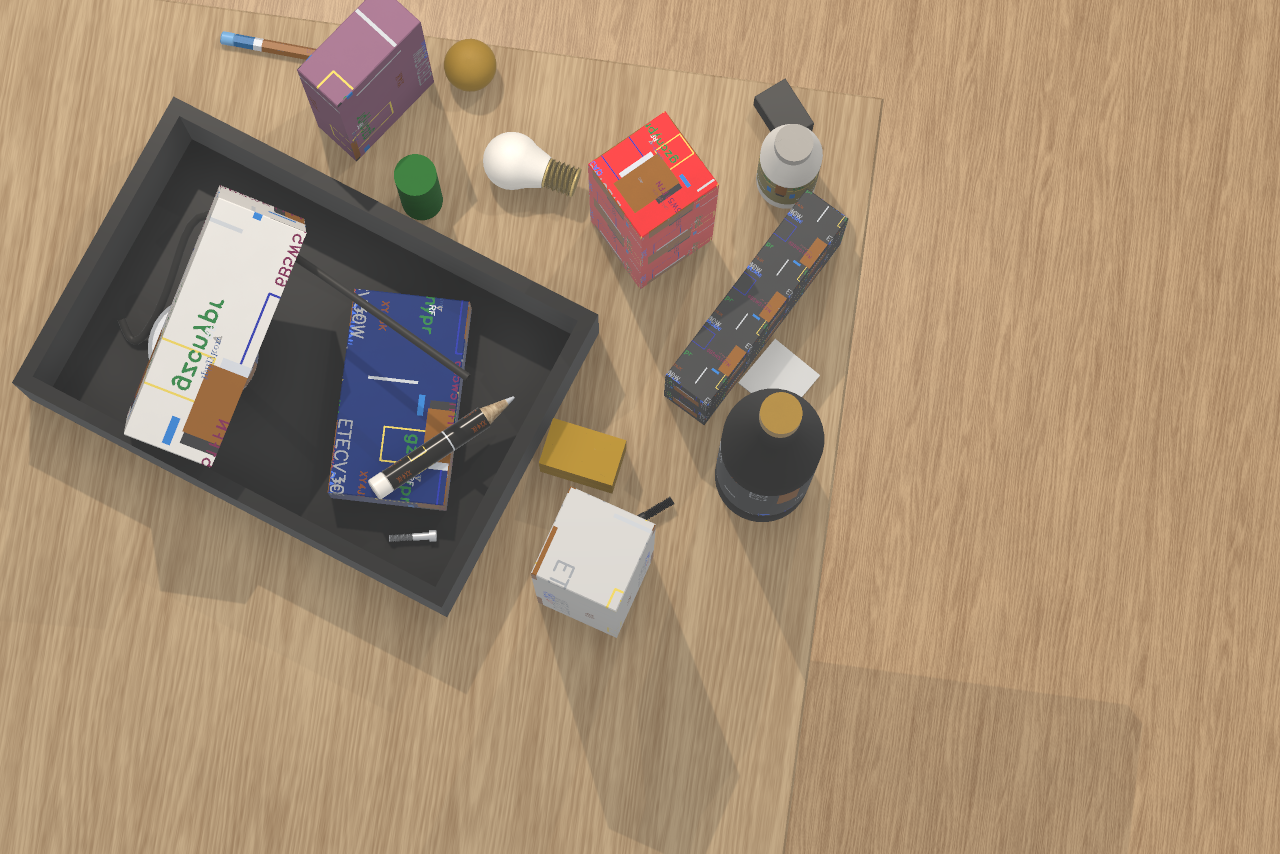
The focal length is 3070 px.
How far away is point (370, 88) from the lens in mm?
2368

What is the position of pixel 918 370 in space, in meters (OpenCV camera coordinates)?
(0.303, -0.061, 3.335)

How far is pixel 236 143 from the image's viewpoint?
2.42 metres

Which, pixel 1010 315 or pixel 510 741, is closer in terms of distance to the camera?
pixel 510 741

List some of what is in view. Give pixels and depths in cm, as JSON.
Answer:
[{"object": "box", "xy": [367, 74], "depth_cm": 233.6}]

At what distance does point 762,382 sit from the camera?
8.098ft

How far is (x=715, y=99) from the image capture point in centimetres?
250.9

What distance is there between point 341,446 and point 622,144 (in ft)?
1.11

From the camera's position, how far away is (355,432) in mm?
2427

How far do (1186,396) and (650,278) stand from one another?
1.05 metres

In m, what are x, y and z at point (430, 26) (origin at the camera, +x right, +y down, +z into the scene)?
(-0.232, -0.443, 3.395)

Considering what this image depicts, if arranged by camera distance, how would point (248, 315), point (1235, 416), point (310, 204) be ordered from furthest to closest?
1. point (1235, 416)
2. point (310, 204)
3. point (248, 315)

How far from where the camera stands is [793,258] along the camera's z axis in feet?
7.85

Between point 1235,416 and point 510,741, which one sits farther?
point 1235,416

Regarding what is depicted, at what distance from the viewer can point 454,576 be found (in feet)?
7.77

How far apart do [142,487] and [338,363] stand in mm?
185

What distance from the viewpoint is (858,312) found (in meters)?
3.35

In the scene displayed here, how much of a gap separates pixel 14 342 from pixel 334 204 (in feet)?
0.93
